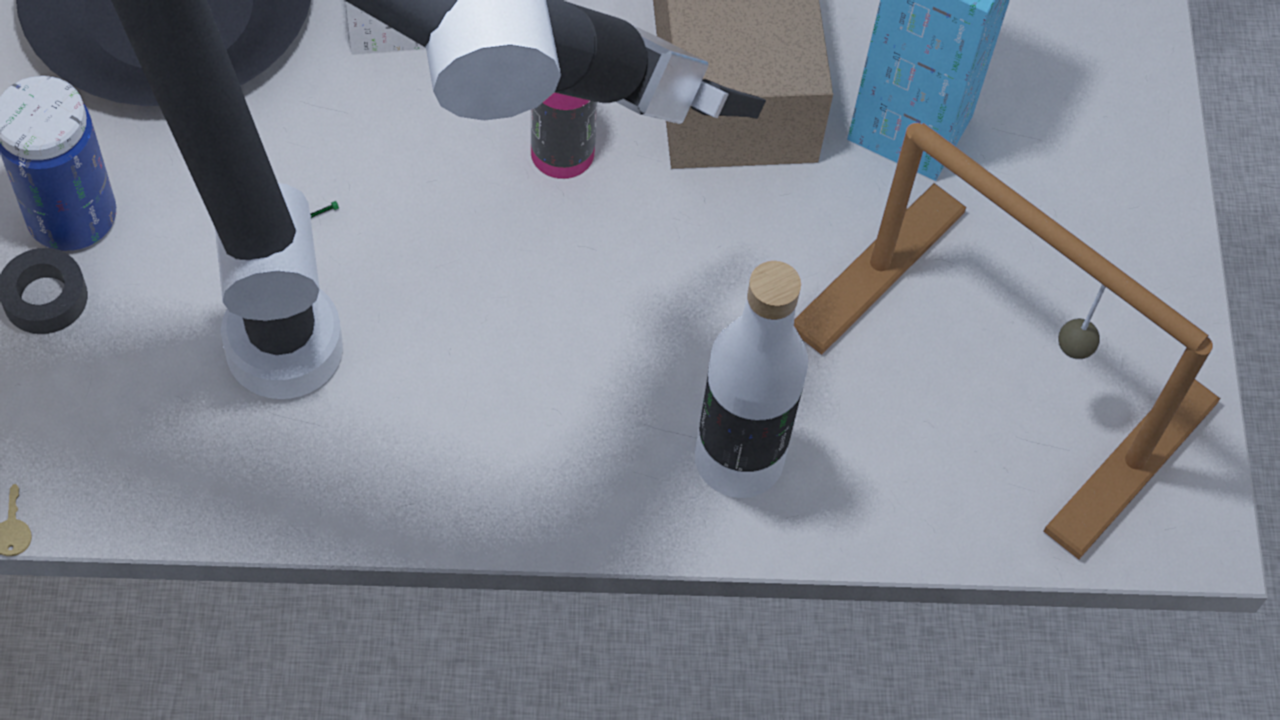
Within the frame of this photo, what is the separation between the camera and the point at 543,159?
155.5cm

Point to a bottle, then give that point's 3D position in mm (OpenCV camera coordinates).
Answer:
(753, 388), at (69, 17, 1329)

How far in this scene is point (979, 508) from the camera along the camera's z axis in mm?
1463

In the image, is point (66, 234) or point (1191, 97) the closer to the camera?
point (66, 234)

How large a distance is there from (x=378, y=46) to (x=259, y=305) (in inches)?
12.16

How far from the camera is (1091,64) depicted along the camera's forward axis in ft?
5.39

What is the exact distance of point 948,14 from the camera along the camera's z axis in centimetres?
143.0

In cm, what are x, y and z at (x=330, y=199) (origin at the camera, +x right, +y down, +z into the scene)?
(-21.8, -11.3, 155.2)

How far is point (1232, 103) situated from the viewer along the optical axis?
2.60 meters

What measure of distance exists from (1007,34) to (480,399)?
49.8cm

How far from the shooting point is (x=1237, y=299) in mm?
2471

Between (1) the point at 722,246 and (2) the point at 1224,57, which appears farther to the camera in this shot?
(2) the point at 1224,57

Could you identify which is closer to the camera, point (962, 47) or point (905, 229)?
point (962, 47)

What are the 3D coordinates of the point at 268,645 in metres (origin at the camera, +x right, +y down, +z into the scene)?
(-0.375, 0.288, 2.219)

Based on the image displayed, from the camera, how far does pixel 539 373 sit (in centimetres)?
149.5

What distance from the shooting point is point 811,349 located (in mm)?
1514

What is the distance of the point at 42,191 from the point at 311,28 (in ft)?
0.87

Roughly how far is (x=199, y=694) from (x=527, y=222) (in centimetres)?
85.1
